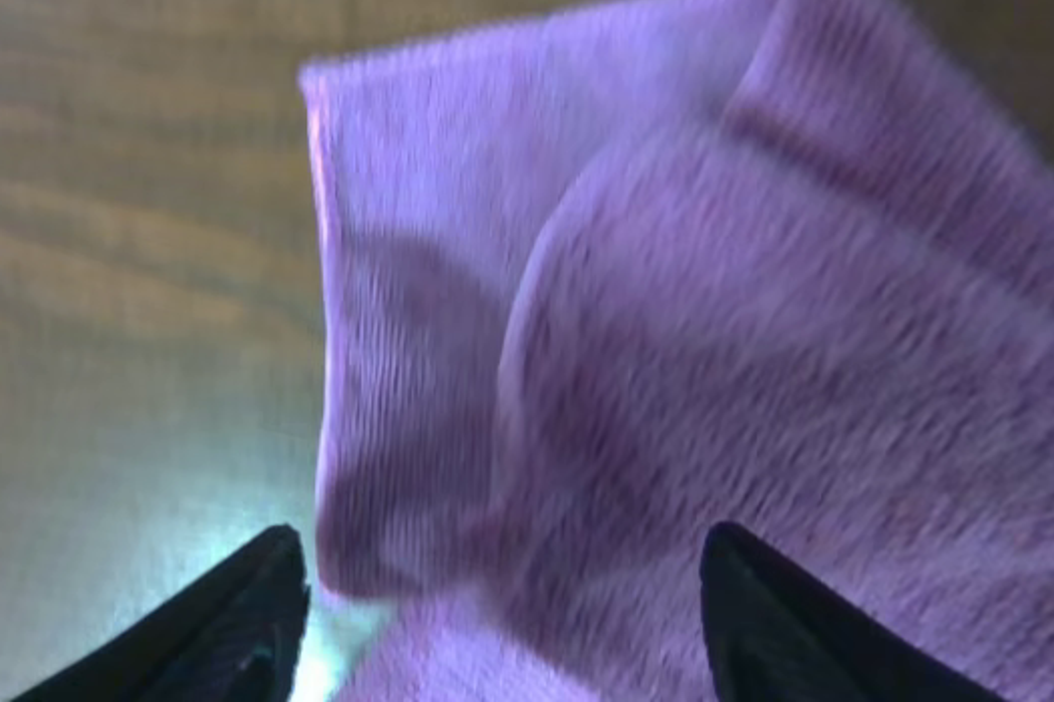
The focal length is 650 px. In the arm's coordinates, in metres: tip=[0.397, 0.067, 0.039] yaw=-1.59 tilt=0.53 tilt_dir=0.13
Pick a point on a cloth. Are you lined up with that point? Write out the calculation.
Cloth: pixel (733, 287)
Going straight down, the gripper lands at: (512, 518)
Offset right in the image: about 0.047 m
Offset up in the image: about 0.051 m
Image right, in the arm's axes = (cos(yaw), sin(yaw)) = (cos(-1.59), sin(-1.59)) = (-0.019, -1.000)
Image up, in the arm's axes = (-sin(yaw), cos(yaw)) = (1.000, -0.019)
Move = offset right * image right + offset up * image up = 0.047 * (-0.019, -1.000) + 0.051 * (1.000, -0.019) = (0.050, -0.048) m
New position = tip + move = (0.397, 0.067) + (0.050, -0.048) = (0.447, 0.019) m
Distance to move = sqrt(0.050^2 + (-0.048)^2) = 0.069 m
Lined up (within 0.02 m)? 0.069 >= 0.02, so no
